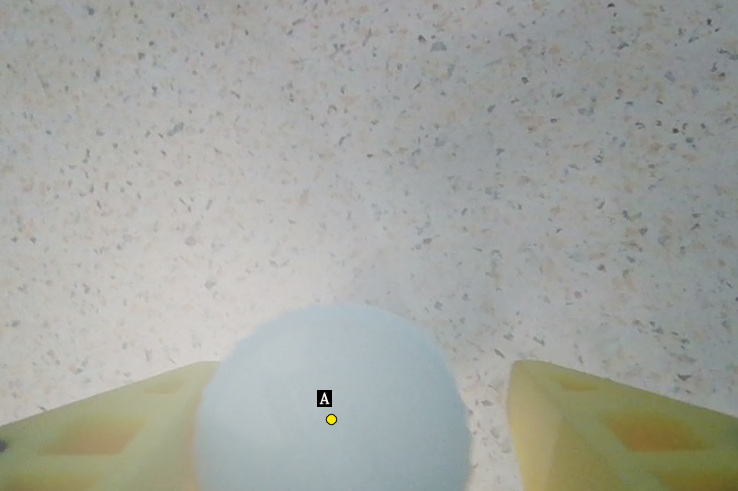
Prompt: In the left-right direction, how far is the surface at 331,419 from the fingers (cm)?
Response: left: 0.6

